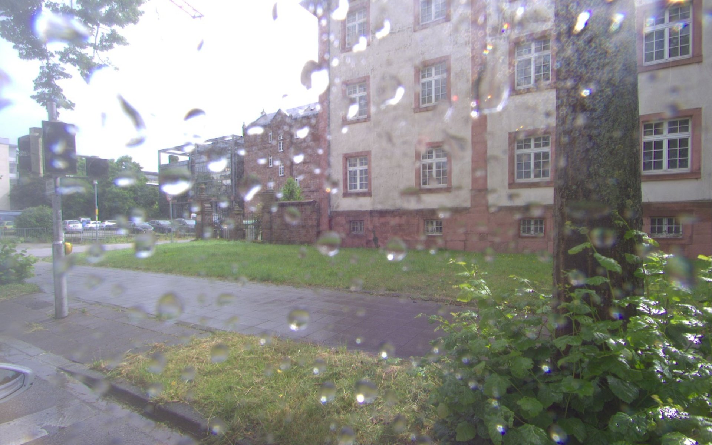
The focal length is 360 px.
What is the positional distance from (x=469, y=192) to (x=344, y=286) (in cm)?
896

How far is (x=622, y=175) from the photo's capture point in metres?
1.85

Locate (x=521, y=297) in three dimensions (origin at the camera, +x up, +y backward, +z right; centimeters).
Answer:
(-102, -568, 258)

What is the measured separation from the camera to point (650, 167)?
1.89 metres

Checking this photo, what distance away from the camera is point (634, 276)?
1713mm

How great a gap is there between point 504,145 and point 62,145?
1304 cm

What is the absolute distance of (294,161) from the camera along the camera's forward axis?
59.9 meters

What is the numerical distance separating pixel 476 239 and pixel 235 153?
62711 millimetres

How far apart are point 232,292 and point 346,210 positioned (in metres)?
10.7

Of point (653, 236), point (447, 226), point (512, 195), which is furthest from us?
point (447, 226)

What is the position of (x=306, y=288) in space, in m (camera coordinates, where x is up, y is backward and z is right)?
(-1.14, -7.35, -1.00)

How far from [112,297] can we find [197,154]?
75.5 metres

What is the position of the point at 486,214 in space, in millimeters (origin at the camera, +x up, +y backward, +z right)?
(564, -14004, 5015)

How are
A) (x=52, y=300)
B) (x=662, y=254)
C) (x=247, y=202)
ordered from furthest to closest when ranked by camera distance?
(x=247, y=202)
(x=52, y=300)
(x=662, y=254)

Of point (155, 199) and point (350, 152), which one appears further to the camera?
point (155, 199)

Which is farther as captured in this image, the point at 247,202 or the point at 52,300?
the point at 247,202

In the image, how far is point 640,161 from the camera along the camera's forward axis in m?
1.85

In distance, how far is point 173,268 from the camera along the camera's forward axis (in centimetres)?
1022

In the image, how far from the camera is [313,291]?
23.3 feet

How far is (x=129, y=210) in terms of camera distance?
241ft

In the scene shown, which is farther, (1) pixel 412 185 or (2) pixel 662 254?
(1) pixel 412 185

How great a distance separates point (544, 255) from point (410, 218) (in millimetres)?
5690

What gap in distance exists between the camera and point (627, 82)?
6.15 feet
